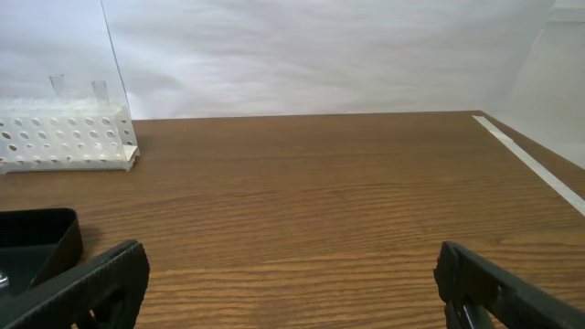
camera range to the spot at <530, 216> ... 0.390 m
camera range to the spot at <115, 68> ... 0.537 m
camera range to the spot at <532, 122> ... 0.642 m
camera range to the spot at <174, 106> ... 0.592 m
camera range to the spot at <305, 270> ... 0.303 m
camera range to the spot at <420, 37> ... 0.590 m
